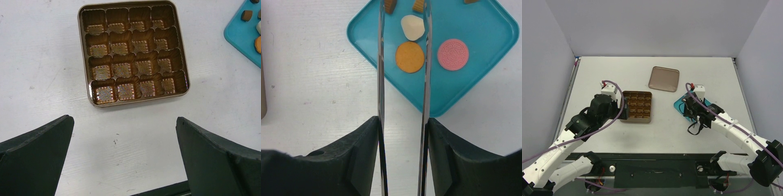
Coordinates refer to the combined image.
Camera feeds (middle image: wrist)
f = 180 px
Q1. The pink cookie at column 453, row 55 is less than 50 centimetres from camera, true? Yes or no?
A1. yes

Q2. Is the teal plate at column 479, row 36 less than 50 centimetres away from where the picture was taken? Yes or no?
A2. yes

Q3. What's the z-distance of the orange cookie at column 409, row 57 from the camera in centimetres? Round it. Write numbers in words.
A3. twenty-five centimetres

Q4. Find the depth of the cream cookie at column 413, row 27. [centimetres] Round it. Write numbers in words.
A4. twenty-three centimetres

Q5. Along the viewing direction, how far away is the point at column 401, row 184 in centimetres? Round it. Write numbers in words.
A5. twenty-eight centimetres

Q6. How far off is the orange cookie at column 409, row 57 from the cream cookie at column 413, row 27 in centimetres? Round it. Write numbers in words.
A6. four centimetres

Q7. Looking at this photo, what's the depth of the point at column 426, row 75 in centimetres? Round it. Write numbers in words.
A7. twenty-five centimetres

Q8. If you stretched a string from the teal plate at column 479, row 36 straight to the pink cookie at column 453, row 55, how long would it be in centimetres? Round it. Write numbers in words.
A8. five centimetres

